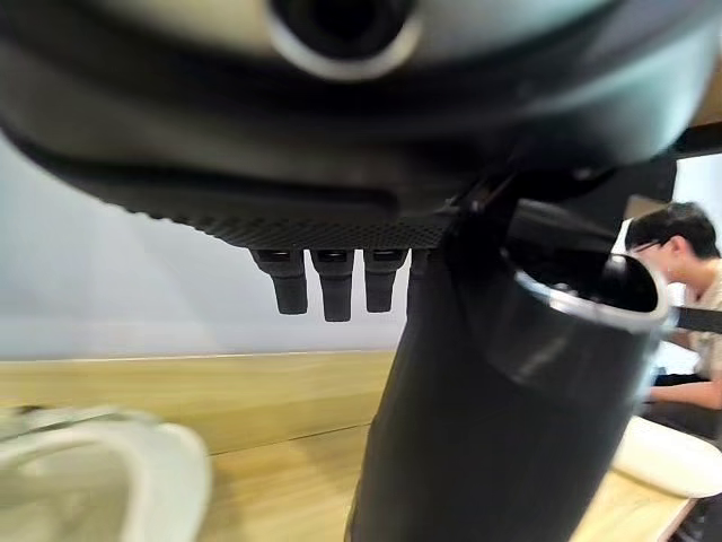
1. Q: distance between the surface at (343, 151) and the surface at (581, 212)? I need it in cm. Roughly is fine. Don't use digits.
four centimetres
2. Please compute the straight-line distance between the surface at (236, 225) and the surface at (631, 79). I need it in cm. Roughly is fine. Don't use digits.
seven centimetres
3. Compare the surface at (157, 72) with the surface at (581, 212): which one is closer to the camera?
the surface at (157, 72)
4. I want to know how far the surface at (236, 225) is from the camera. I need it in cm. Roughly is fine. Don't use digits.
seven centimetres
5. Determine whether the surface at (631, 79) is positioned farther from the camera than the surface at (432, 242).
no
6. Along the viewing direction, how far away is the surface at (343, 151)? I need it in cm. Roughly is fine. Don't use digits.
five centimetres
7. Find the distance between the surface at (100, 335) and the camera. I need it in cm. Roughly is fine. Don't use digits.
twenty-six centimetres
